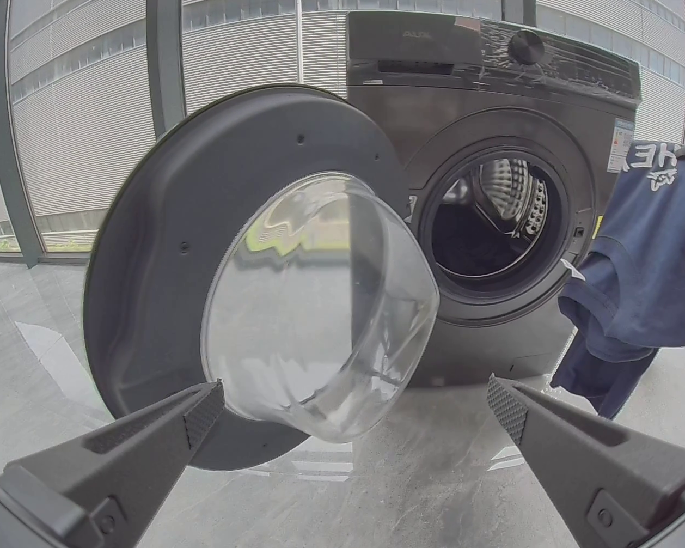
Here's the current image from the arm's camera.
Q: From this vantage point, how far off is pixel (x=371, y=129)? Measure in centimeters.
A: about 29.2 centimeters
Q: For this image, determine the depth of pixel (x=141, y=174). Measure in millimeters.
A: about 149 millimeters
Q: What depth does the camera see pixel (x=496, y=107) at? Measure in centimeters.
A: about 37.1 centimeters
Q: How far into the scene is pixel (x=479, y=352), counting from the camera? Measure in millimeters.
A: about 644 millimeters
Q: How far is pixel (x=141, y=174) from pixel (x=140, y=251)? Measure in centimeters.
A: about 4.9 centimeters
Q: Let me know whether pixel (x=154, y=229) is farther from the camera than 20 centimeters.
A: no
